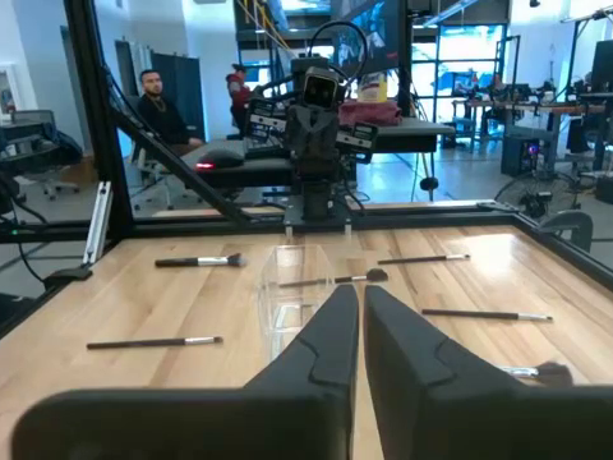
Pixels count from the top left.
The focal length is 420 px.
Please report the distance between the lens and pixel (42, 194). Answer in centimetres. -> About 458.1 cm.
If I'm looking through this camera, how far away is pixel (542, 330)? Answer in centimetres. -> About 43.0 cm.
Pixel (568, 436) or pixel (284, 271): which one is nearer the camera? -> Pixel (568, 436).
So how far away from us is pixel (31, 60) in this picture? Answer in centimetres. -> About 475.6 cm.
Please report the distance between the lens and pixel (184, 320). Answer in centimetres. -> About 48.7 cm.
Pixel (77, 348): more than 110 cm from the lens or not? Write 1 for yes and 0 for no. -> 0
